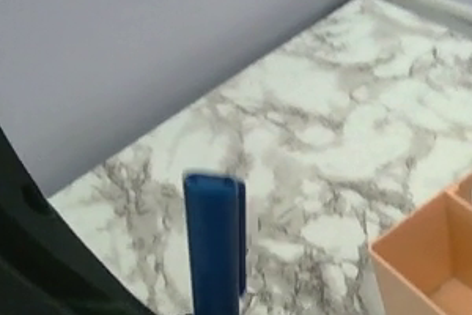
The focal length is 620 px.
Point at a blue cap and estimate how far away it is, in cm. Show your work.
Location: (213, 197)
Edge pixels: (189, 256), (244, 256)
Apparent size = 244 − 189 = 55 px
Real size ≈ 1.2 cm
Depth = focal length × real size / apparent size = 620 × 1.2 / 55 = 13.5 cm
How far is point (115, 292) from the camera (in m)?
0.164
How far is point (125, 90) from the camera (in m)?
0.658
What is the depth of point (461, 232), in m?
0.388
